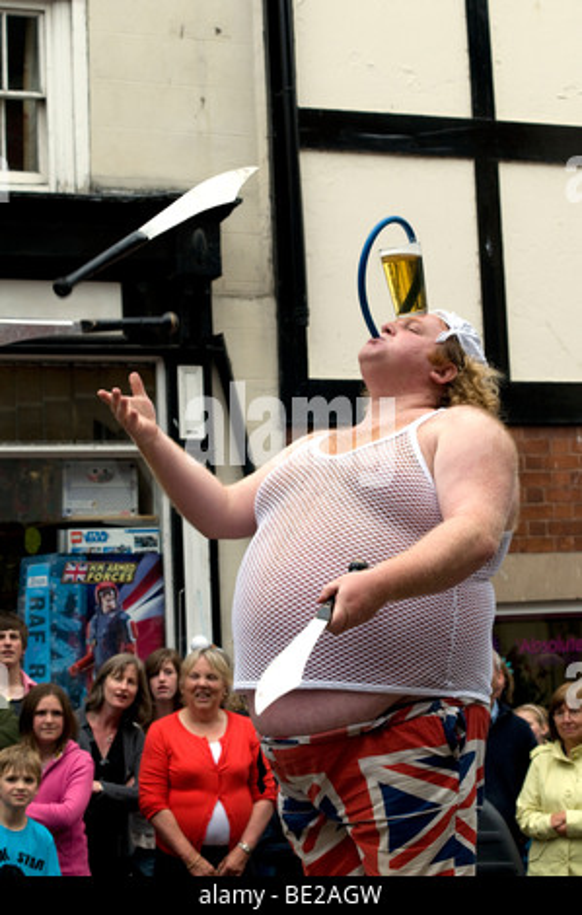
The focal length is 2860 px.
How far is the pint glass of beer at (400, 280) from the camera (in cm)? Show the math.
Endpoints: (398, 248), (414, 314)
Real size ≈ 17.3 cm
Size in the image = √((414 - 398)² + (314 - 248)²) = 68 px
Distance from the camera = focal length × real size / size in the image = 2860 × 17.3 / 68 = 727.6 cm
